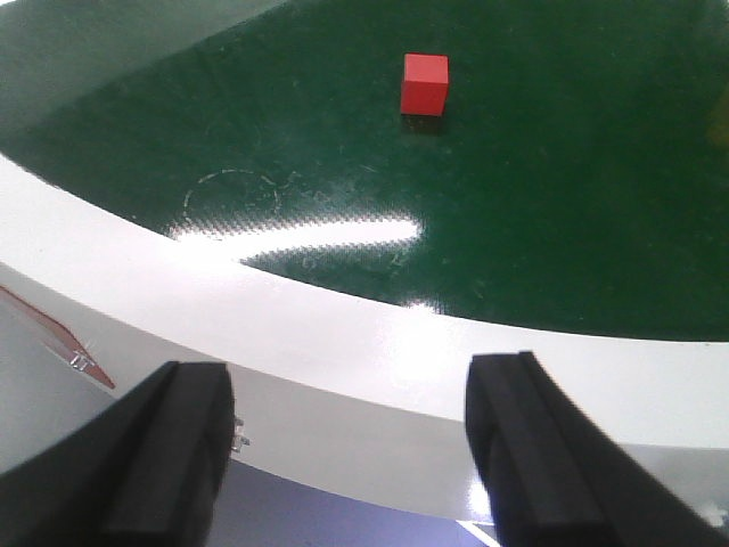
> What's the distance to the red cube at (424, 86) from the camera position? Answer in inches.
17.6 inches
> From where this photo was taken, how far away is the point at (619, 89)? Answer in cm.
49.6 centimetres
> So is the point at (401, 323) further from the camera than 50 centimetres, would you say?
no
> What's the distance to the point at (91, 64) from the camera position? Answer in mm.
495 millimetres
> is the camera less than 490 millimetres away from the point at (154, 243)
yes
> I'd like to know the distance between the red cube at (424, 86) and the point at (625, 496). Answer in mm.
408 millimetres
